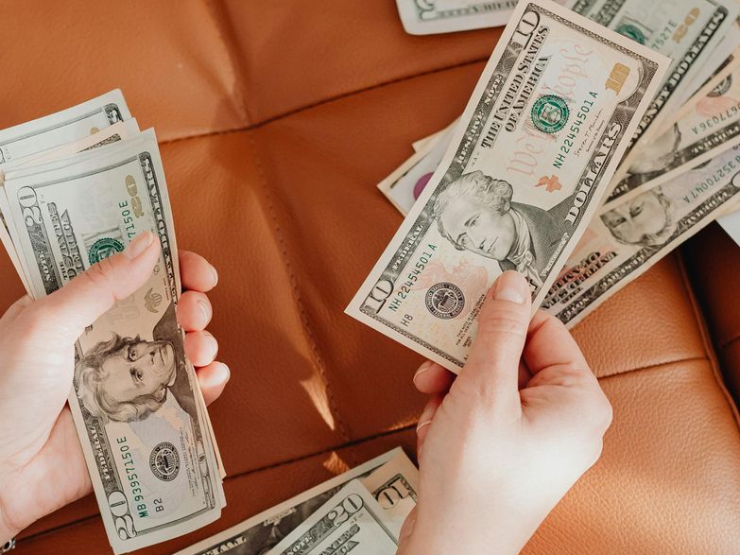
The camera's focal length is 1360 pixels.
- What size is the one dollar bill seen at (511, 179) along its longest edge?
- 15.8 centimetres.
- What size is the folded cash pile seen at (141, 337) along its longest edge?
- 18.6 centimetres.
- Teleop here, how wide is the folded cash pile seen at (141, 337) so I can set the jaws?
- Something like 6.5 centimetres.
- Say how far the folded cash pile seen at (141, 337) is from the one dollar bill seen at (511, 179).
- About 17.1 centimetres.
- check: width of the one dollar bill seen at (511, 179) < 3 centimetres? (Y/N)
- N.
